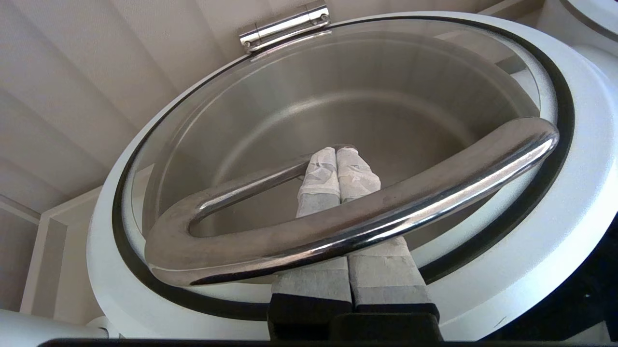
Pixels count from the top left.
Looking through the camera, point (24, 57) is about 0.341 m away.
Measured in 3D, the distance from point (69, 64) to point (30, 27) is 0.045 m.
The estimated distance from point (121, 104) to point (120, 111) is 0.012 m.
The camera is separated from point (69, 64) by 0.358 m.
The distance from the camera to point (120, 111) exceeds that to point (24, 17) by 0.095 m.
